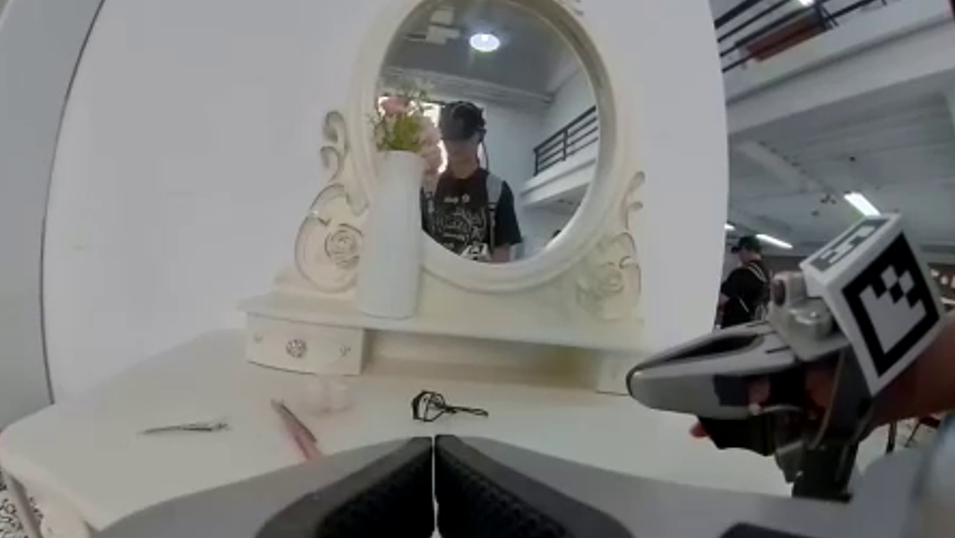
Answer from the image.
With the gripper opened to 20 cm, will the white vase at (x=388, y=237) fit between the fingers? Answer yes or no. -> Yes.
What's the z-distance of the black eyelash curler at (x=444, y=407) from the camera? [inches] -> Roughly 14 in.
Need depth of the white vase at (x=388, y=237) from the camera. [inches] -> Roughly 18 in.
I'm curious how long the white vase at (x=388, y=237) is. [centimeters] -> Roughly 23 cm.
